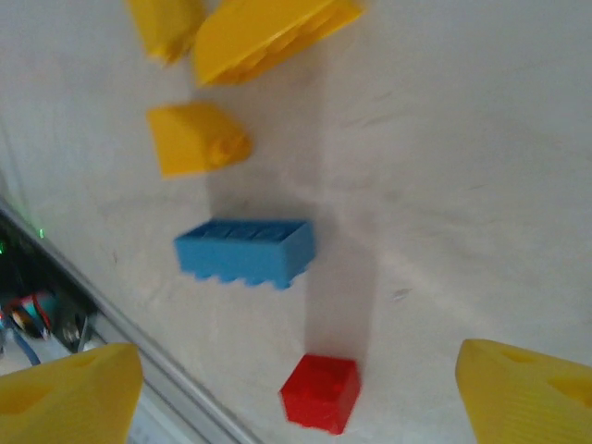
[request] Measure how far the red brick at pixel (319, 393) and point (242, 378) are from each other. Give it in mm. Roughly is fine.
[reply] 83
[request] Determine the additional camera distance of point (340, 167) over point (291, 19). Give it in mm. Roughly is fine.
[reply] 43
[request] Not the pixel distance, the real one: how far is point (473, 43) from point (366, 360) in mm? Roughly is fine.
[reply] 151
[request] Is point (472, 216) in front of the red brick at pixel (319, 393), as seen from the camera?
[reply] Yes.
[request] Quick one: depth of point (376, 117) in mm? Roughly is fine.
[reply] 148
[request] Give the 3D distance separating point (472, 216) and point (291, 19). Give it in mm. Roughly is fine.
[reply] 99
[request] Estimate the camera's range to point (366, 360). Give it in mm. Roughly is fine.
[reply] 190
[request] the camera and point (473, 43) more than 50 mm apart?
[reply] Yes.
